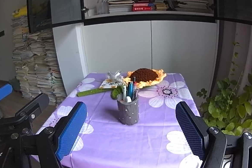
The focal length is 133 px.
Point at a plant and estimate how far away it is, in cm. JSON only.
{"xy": [236, 103], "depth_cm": 54.9}
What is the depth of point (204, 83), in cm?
102.6
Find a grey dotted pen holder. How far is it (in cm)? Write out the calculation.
Pixel: (128, 112)
Edges: (118, 109), (138, 109)
Apparent size = 138 - 118 = 20 px
Physical size ~ 6.4 cm
Depth = focal length * physical size / apparent size = 133 * 6.4 / 20 = 42.6 cm
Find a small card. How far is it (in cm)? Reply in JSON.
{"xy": [109, 85], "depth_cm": 63.8}
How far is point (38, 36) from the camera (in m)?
1.043
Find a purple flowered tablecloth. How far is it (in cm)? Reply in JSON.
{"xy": [132, 139], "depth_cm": 36.3}
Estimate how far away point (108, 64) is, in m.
1.042
